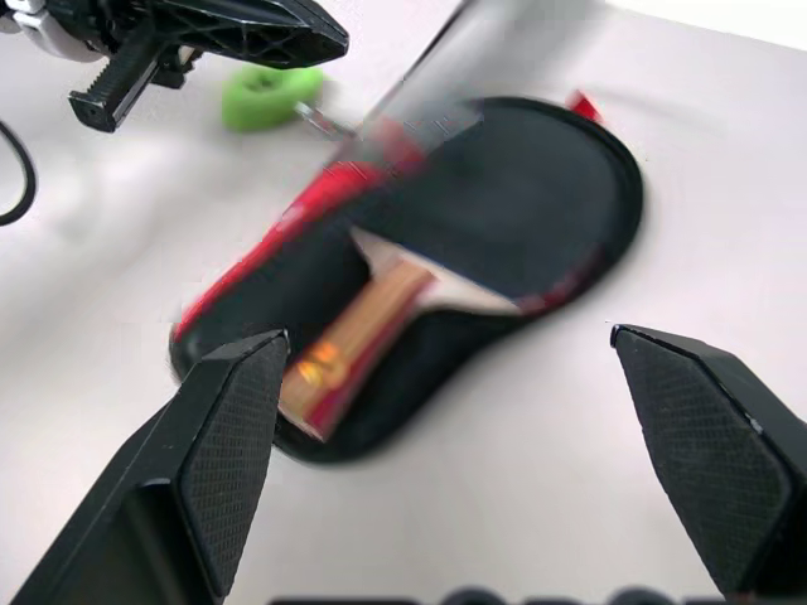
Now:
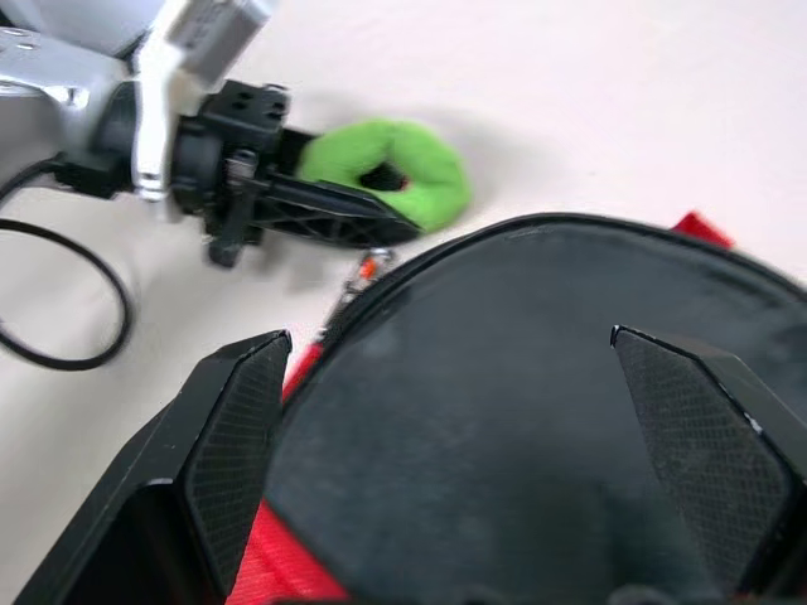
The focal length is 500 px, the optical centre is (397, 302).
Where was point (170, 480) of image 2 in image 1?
on the gripper
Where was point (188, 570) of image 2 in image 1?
on the gripper
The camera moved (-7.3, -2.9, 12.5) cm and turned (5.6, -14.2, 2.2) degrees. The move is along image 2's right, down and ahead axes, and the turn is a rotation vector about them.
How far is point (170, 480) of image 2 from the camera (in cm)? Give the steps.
Match in image 1: it moves with the camera, so can't triangulate
Estimated depth: about 5.8 cm
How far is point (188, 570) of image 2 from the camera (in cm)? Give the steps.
Match in image 1: it moves with the camera, so can't triangulate
Estimated depth: about 6.4 cm
